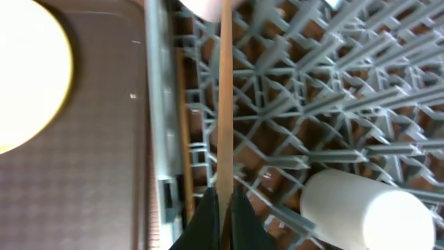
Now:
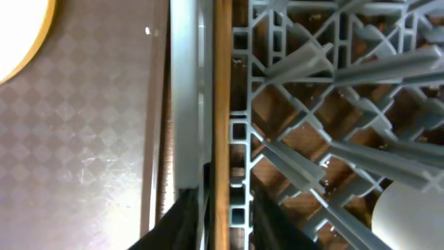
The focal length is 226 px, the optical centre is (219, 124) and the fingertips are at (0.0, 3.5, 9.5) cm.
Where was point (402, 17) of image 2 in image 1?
[293, 75]
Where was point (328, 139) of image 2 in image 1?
[263, 156]
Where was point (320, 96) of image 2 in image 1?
[252, 128]
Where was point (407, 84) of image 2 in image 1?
[306, 114]
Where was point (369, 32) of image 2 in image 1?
[274, 85]
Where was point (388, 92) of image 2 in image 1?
[296, 121]
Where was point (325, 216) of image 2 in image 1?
[271, 213]
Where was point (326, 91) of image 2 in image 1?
[255, 124]
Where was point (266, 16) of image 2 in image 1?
[210, 81]
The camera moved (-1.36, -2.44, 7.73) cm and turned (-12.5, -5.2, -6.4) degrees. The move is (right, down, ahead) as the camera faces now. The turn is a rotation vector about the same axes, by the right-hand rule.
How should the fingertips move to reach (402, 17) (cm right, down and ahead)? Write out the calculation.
In image 1: (293, 75)
Lens distortion: small
Without the rotation = (293, 75) rotated by (12.5, 5.2, 6.4) degrees = (332, 28)
Shift in x = 332 - 402 = -70 px
Pixels from centre = 332 - 219 = 113 px
Depth = (focal length * move right - pixels from centre * move ahead) / shift = (226 * (-1.36) - 113 * 7.73) / (-70) = (-307.36 - 873.49) / (-70) = -1180.85 / (-70) = 16.9 cm
Right of the camera ≈ 13.9 cm
Down from the camera ≈ -8.1 cm
From the fingertips = (right, down, depth) - fingertips = (13.9, -8.1, 16.9) - (0.0, 3.5, 9.5) = (13.9, -11.6, 7.4) cm
If I closed now, would that point be between the fingertips? no
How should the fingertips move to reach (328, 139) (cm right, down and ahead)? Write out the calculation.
In image 1: (263, 156)
Lens distortion: small
Without the rotation = (263, 156) rotated by (12.5, 5.2, 6.4) degrees = (283, 113)
Shift in x = 283 - 328 = -45 px
Pixels from centre = 283 - 219 = 64 px
Depth = (focal length * move right - pixels from centre * move ahead) / shift = (226 * (-1.36) - 64 * 7.73) / (-45) = (-307.36 - 494.72) / (-45) = -802.08 / (-45) = 17.8 cm
Right of the camera = (x - centre x) * depth / focal length = (328 - 219) * 17.8 / 226 = 8.6 cm
Down from the camera = (y - centre y) * depth / focal length = (139 - 124) * 17.8 / 226 = 1.2 cm
From the fingertips = (right, down, depth) - fingertips = (8.6, 1.2, 17.8) - (0.0, 3.5, 9.5) = (8.6, -2.3, 8.3) cm
If I closed now, would that point be between the fingertips? no
